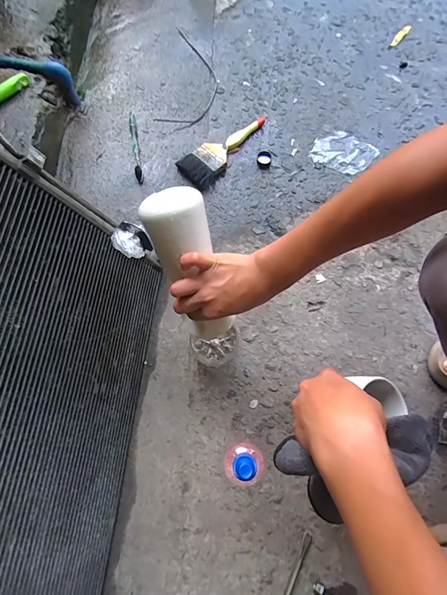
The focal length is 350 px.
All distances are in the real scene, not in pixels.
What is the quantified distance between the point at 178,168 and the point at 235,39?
0.371 meters

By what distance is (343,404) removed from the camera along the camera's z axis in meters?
0.264

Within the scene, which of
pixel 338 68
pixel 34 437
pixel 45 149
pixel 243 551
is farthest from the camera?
pixel 338 68

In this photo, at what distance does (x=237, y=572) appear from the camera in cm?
49.1

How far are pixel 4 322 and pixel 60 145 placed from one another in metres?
0.500

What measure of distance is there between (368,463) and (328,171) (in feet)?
1.981

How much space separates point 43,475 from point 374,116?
85.6 cm

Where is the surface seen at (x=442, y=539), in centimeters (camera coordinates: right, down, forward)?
(29.9, 33.1, 47.3)

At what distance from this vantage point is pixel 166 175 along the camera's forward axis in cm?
70.2

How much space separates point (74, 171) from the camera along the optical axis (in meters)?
0.707

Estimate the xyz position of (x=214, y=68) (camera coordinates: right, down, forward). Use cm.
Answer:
(-2.0, -51.6, 77.8)

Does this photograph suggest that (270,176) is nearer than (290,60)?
Yes

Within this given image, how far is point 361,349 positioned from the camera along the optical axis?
1.914 ft

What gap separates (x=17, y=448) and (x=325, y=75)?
0.886 meters

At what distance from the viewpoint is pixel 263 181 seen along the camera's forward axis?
27.28 inches

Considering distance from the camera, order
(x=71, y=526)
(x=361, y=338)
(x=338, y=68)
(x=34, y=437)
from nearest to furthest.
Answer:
(x=34, y=437) → (x=71, y=526) → (x=361, y=338) → (x=338, y=68)

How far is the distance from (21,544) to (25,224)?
35.6cm

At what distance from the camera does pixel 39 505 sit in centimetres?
40.3

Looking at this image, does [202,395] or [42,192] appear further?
[202,395]

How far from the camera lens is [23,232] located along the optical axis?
1.280 ft

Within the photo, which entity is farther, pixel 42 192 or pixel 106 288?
pixel 106 288

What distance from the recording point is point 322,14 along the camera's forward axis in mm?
811

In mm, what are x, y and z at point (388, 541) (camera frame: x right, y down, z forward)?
(99, 146, 208)
